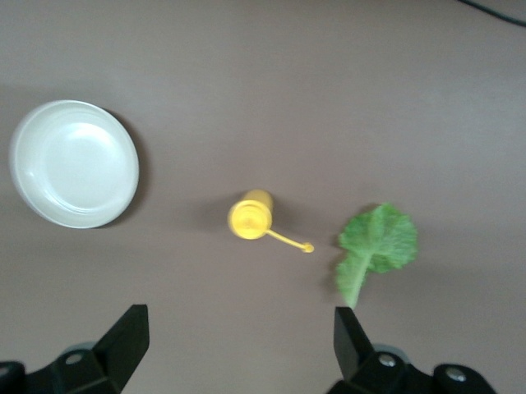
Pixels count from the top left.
Q: Considering only width, is the plate @ (74, 162) narrow enough to pass between fingers opened to 500 millimetres? Yes or no?
A: yes
Q: For a robot that picked up the yellow squeeze bottle, which way would it carry it to reach the plate @ (74, 162), left or right in the frame?
A: left
